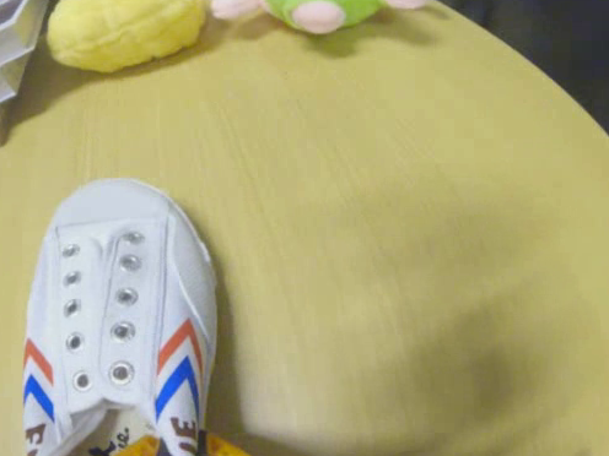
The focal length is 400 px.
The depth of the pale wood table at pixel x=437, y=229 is 23.6 cm.
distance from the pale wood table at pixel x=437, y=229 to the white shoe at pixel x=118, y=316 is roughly 18.5 cm
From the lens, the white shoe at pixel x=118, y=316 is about 14.6 cm away.
